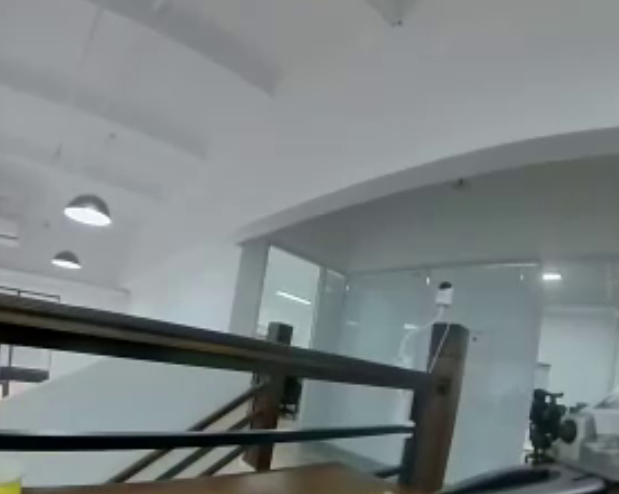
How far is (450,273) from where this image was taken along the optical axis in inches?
144.97

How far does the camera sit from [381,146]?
7.450 feet

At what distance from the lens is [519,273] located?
315.3 centimetres

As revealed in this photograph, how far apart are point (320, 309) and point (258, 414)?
7.144 ft

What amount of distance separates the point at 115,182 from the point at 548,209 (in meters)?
5.382

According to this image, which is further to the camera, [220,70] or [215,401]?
[220,70]

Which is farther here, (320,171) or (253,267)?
(253,267)

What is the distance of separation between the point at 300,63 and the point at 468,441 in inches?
159.79

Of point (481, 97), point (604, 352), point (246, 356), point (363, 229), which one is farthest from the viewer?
point (363, 229)

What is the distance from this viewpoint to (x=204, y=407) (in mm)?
2059

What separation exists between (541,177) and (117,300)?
20.952 ft

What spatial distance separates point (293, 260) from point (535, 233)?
9.097 ft

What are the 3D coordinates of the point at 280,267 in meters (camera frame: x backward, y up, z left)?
(-4.312, -0.244, 0.364)

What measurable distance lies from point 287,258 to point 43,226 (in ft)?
14.515

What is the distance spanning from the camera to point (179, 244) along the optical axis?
4.423 meters

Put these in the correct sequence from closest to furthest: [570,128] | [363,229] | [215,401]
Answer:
[570,128] → [215,401] → [363,229]

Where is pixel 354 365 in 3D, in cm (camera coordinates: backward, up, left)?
(-97.8, -35.4, -13.9)

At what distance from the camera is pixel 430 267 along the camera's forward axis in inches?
151.42

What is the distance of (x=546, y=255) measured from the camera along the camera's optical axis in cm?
289.1

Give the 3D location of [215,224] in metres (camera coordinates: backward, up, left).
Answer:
(-3.771, 0.269, 1.017)

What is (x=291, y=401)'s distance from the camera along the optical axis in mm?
3981

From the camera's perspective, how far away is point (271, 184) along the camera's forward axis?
3.120m

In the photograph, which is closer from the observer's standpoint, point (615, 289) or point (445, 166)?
point (445, 166)
